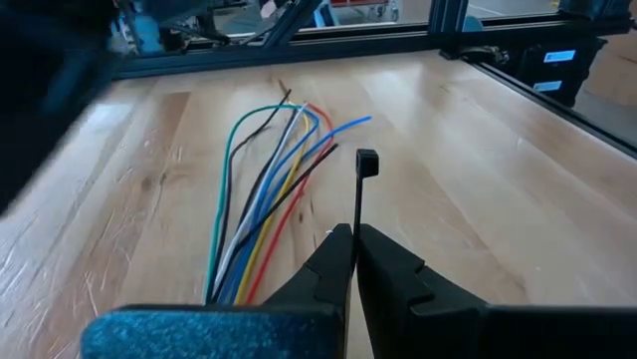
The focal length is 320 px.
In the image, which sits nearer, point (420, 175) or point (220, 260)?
point (220, 260)

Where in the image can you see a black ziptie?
(357, 199)

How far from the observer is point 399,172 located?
0.706ft

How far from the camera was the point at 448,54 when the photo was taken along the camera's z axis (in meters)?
0.396

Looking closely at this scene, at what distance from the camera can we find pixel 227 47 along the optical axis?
0.389 m

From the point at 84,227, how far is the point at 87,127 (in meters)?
0.146

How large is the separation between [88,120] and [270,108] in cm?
16.9

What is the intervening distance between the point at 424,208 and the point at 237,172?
12.4cm

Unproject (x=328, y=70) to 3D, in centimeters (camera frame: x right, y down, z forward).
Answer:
(1.0, -13.2, 38.3)

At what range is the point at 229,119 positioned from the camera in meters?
0.288

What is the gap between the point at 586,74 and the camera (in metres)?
0.468

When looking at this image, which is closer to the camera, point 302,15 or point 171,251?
point 171,251

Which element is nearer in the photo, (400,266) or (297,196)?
(400,266)

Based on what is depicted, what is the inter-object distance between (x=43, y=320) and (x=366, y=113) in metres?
0.251

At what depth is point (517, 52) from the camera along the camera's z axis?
1.446 feet

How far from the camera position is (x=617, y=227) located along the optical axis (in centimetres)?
16.9

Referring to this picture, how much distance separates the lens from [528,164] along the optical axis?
0.217 m

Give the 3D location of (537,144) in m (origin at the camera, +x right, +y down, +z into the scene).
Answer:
(0.161, -0.028, 0.238)
